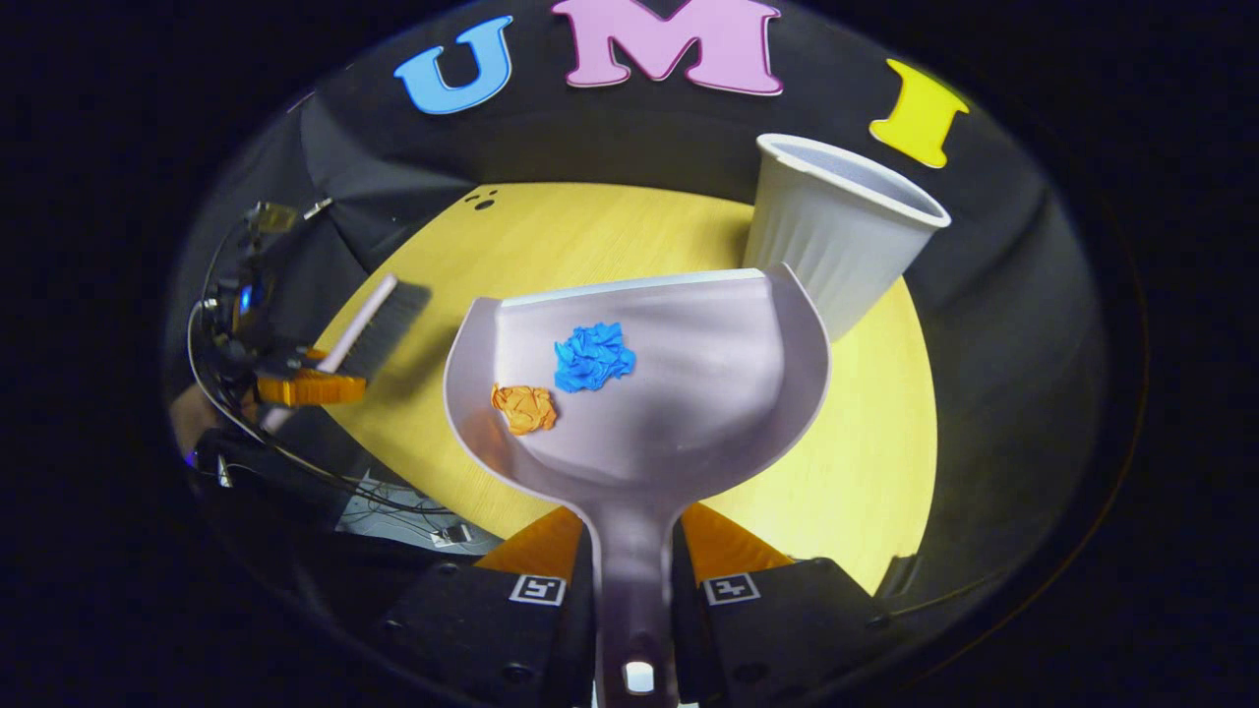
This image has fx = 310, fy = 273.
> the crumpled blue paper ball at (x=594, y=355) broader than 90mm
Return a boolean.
false
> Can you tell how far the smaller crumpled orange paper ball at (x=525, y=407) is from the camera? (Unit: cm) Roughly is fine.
About 17cm from the camera.
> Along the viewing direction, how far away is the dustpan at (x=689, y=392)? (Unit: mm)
168mm from the camera.
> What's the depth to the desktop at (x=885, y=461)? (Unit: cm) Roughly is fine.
It's 26cm away.
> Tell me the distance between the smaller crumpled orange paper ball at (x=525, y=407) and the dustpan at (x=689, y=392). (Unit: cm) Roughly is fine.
Close to 9cm.
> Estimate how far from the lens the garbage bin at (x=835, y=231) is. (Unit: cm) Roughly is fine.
Its depth is about 19cm.
